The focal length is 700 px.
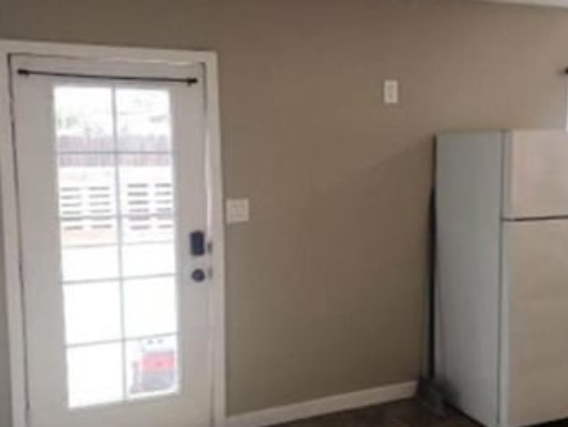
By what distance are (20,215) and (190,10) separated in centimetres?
128

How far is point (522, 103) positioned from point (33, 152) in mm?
2839

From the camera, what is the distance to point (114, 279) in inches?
143

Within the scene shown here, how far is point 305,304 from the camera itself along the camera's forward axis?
3.94m

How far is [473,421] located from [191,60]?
2.47 meters

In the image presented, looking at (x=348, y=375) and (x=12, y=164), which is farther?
(x=348, y=375)

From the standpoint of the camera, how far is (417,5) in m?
4.03

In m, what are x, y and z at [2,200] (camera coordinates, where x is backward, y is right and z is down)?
(-3.41, -1.27, -0.06)

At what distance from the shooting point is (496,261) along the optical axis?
3527mm

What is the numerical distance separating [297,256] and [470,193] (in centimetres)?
102

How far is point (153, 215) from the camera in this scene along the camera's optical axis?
366 cm

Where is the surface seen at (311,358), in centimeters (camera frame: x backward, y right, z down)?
(-398, 16, 83)

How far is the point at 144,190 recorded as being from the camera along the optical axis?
143 inches

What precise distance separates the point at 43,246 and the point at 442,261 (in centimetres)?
214

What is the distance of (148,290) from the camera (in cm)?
370

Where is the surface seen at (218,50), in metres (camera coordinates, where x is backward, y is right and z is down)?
(-3.67, -0.33, -0.83)

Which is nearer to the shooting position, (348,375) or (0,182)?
(0,182)

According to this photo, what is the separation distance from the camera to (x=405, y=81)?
404 centimetres

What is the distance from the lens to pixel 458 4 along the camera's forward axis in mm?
4110

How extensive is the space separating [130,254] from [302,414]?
4.33ft
